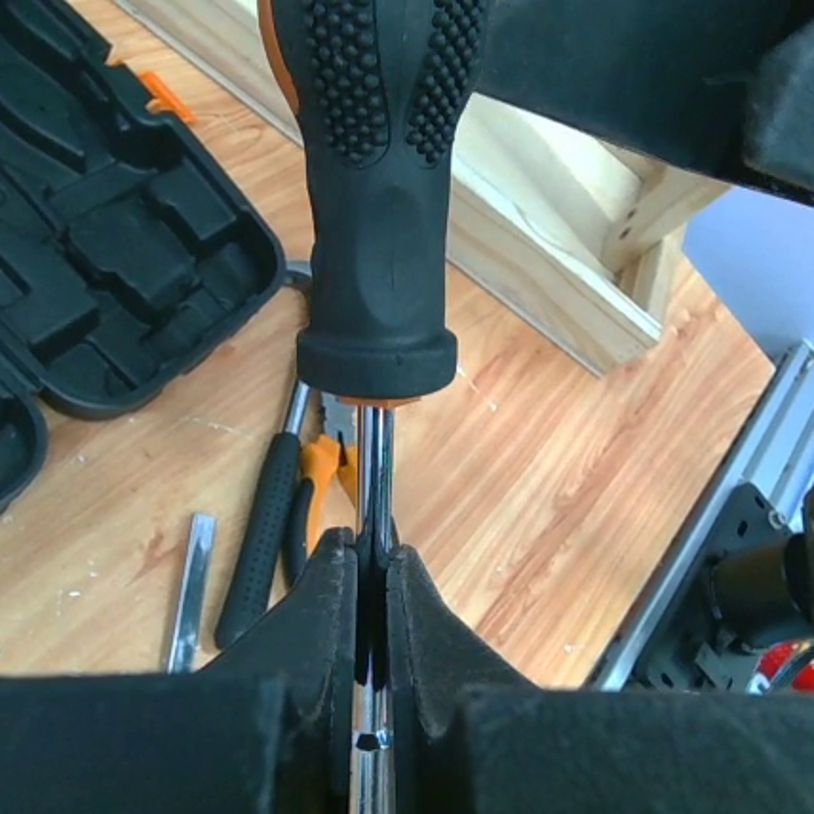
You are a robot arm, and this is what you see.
Q1. How far must the fingertips go to be at the black-and-orange screwdriver at <375, 75>, in inches?
A1. 3.5 inches

